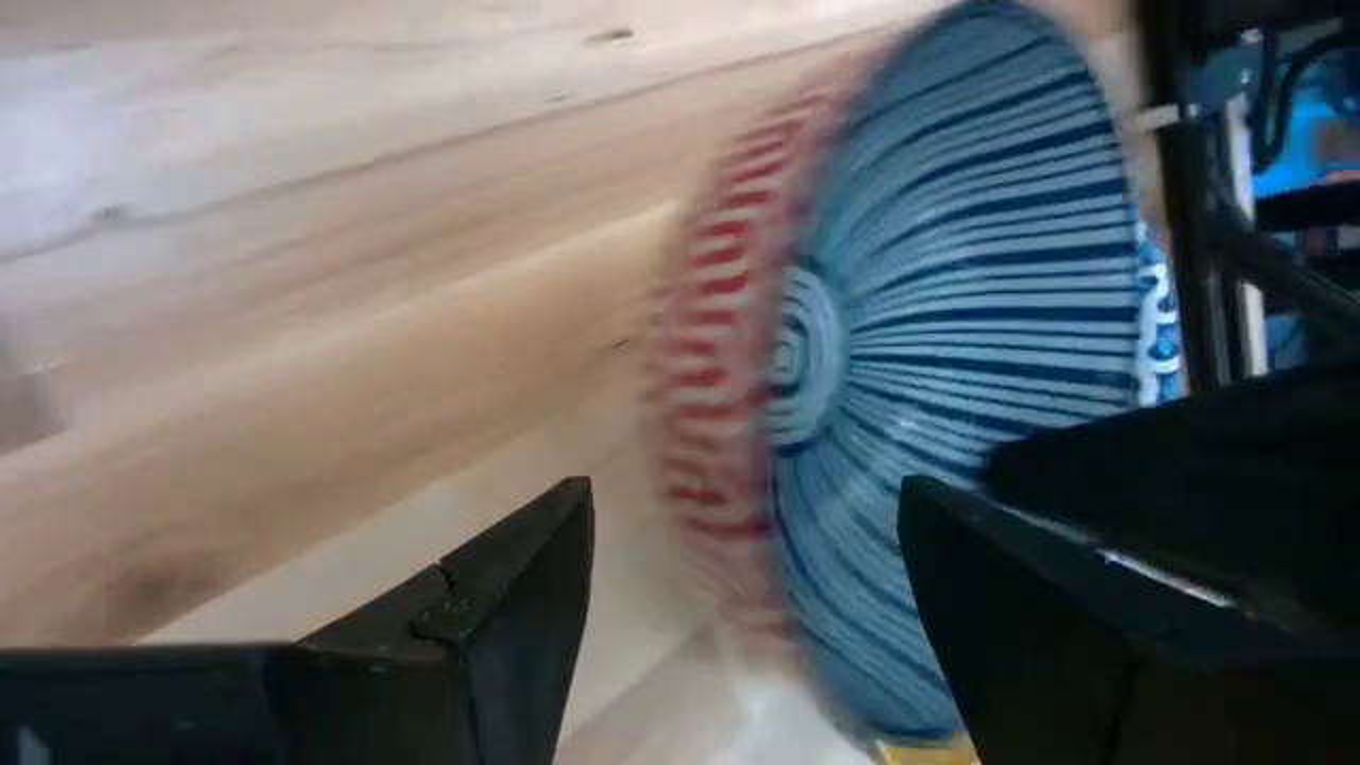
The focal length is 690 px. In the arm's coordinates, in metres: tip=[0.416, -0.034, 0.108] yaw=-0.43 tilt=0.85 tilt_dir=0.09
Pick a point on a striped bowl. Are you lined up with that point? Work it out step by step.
Striped bowl: at (872, 392)
Spot straight below the gripper: (457, 470)
Error right in the picture ~ 0.098 m
Error up in the picture ~ 0.021 m
Picture right, in the arm's axes = (cos(yaw), sin(yaw)) = (cos(-0.43), sin(-0.43)) = (0.909, -0.417)
Picture up, in the arm's axes = (-sin(yaw), cos(yaw)) = (0.417, 0.909)
Move = error right * picture right + error up * picture up = 0.098 * (0.909, -0.417) + 0.021 * (0.417, 0.909) = (0.098, -0.022) m
Goal = tip + move = (0.416, -0.034) + (0.098, -0.022) = (0.514, -0.056) m
Distance to move = sqrt(0.098**2 + (-0.022)**2) = 0.100 m
Lined up (within 0.02 m)? 0.100 >= 0.02, so no
